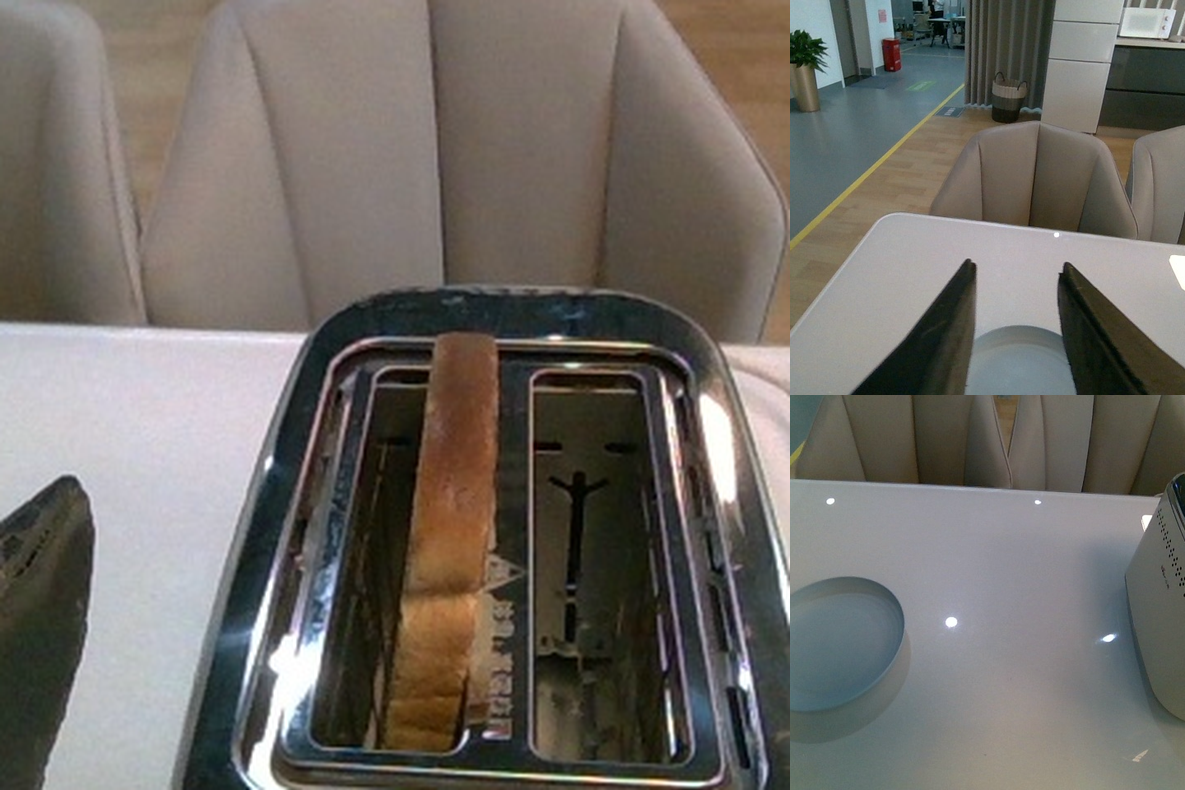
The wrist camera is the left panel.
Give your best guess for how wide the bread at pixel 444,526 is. approx. 0.020 metres
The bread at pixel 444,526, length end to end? approx. 0.114 metres
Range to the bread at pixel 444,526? approx. 0.255 metres
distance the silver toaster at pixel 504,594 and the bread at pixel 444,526 approx. 0.037 metres
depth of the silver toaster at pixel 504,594 approx. 0.278 metres
